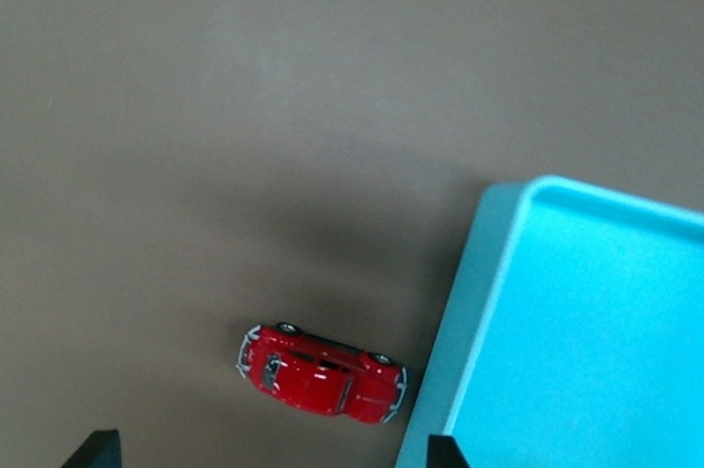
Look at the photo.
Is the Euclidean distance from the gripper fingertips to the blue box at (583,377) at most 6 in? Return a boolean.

false

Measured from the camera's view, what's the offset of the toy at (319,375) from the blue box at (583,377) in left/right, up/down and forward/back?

7.3 in left, 0.3 in up, 1.2 in back

